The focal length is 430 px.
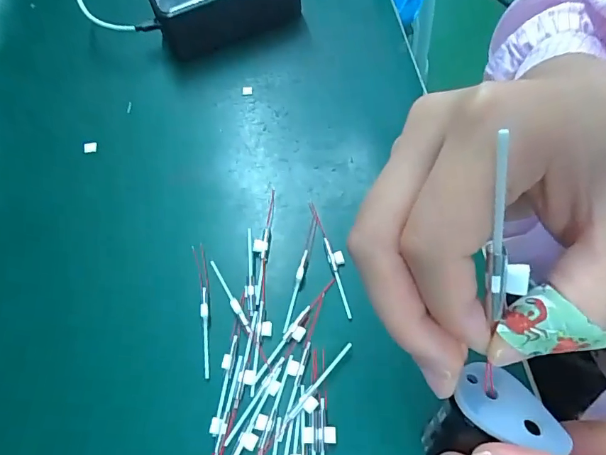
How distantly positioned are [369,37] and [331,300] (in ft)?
0.897

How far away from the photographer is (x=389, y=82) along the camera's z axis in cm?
40.1

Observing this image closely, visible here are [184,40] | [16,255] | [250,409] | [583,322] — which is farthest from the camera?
[184,40]

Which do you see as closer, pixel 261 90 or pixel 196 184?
pixel 196 184

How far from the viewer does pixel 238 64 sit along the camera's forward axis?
397 mm

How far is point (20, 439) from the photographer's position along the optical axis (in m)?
0.312

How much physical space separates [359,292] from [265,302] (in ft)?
0.213

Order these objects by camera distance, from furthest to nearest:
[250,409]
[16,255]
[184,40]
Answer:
[184,40]
[16,255]
[250,409]

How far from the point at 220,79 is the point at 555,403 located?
38.1 centimetres

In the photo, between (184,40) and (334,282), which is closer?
(334,282)

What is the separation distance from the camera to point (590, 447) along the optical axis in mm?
141

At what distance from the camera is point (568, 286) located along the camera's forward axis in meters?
0.116

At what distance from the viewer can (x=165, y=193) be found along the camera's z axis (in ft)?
1.125

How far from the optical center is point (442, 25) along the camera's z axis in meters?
0.957

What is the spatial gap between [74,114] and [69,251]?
12.9 centimetres

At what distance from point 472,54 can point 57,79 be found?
963 mm

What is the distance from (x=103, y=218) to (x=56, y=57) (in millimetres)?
191

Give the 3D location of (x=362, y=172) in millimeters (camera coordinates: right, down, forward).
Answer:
(46, -43, 338)

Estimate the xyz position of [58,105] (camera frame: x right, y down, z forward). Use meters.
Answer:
(-0.222, -0.111, 0.395)

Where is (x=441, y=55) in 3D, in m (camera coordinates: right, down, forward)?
(0.334, -0.414, 1.043)

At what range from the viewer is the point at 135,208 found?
34.5 centimetres

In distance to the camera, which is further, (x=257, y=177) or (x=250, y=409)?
(x=257, y=177)

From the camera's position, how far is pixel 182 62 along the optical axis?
39.8 centimetres
